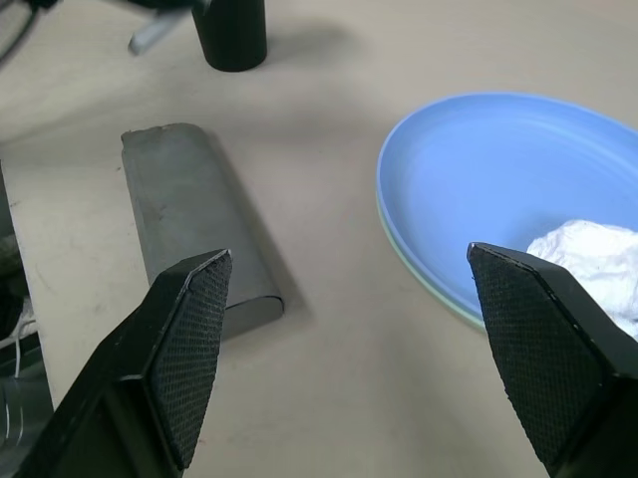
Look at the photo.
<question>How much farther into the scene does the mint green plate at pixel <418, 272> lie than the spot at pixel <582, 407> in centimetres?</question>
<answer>Roughly 15.0 cm</answer>
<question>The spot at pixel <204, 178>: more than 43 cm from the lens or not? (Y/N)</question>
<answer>N</answer>
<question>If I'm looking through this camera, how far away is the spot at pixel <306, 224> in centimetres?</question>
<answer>Roughly 25.8 cm</answer>
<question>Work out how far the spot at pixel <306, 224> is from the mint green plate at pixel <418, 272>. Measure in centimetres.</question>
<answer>Roughly 8.2 cm</answer>
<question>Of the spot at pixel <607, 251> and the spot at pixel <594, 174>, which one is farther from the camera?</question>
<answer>The spot at pixel <594, 174></answer>
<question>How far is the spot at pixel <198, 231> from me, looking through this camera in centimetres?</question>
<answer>Roughly 22.6 cm</answer>
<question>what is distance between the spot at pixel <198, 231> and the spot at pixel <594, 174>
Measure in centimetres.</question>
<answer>Roughly 26.7 cm</answer>
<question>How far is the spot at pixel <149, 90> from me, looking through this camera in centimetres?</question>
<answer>Roughly 36.2 cm</answer>
